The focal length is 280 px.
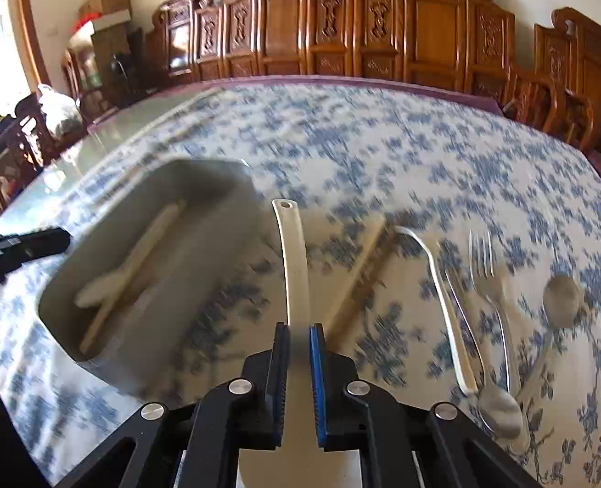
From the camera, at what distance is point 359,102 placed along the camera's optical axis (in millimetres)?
488

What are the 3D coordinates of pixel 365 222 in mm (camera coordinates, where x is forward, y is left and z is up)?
(252, -59, 20)

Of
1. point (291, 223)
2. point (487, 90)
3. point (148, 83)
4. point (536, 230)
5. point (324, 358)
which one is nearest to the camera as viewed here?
point (324, 358)

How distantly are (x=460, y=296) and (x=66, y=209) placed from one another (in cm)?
54.4

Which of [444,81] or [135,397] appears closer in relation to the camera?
[135,397]

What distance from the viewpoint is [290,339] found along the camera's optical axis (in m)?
0.117

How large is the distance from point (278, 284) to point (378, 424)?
0.516 feet

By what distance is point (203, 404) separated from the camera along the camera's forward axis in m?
0.066

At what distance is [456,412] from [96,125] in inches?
69.93

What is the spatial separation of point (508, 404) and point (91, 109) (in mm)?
2003

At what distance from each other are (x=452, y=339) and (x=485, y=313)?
4.4 centimetres

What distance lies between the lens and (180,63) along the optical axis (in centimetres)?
137.5

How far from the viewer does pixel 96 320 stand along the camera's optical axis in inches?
7.67

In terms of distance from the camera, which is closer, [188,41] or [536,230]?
[536,230]

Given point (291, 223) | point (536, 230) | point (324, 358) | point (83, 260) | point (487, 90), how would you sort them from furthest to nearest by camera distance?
point (487, 90) > point (536, 230) > point (83, 260) > point (291, 223) > point (324, 358)

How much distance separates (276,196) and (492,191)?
0.252 m

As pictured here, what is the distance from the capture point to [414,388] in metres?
0.146

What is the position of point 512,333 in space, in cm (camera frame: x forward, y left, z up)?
(15.8, -15.8, -6.3)

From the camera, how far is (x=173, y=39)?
4.251 feet

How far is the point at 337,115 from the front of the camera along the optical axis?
1.446 feet

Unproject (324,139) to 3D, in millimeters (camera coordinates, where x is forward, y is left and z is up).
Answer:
(376, -34, 146)

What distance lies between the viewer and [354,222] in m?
0.252

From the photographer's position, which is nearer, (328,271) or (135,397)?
(135,397)
